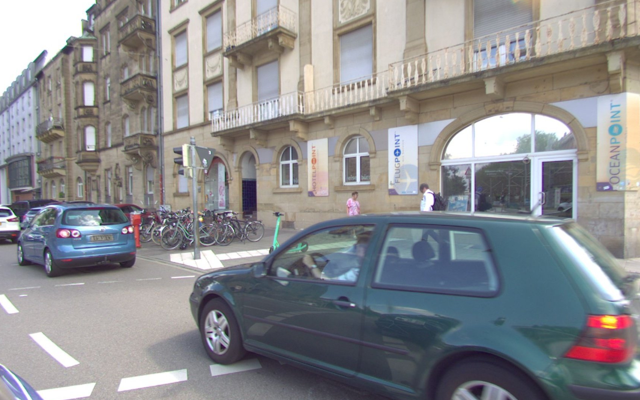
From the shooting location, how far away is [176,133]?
22.3 meters

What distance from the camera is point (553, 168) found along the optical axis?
977cm

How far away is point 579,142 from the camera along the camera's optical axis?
9.37 meters

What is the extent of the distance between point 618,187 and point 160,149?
23.1 metres

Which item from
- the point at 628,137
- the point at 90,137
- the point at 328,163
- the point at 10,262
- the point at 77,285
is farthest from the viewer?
the point at 90,137

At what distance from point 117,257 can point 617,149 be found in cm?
1146

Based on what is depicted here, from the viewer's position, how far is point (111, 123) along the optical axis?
2952 centimetres

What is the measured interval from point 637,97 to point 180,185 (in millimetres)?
21298

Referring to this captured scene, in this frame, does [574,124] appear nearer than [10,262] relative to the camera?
Yes

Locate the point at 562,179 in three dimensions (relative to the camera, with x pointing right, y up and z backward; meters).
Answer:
(6.27, 0.52, -9.62)

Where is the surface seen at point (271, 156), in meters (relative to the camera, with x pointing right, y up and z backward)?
(-2.16, 1.92, -16.93)

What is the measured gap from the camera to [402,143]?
12.4 meters

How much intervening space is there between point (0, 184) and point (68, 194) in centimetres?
4034

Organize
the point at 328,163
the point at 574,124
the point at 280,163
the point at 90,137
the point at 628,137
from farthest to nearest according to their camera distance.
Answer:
the point at 90,137 → the point at 280,163 → the point at 328,163 → the point at 574,124 → the point at 628,137

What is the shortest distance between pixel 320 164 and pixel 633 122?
376 inches

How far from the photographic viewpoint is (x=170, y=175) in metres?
23.3

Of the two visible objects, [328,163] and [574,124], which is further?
[328,163]

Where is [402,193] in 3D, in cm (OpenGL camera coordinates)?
(276, 22, -1242)

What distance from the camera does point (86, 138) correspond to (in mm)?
31569

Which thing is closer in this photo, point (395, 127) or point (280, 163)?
point (395, 127)

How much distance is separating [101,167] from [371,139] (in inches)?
1058

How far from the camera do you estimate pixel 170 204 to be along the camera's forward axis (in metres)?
23.2

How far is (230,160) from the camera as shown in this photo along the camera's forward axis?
1901cm
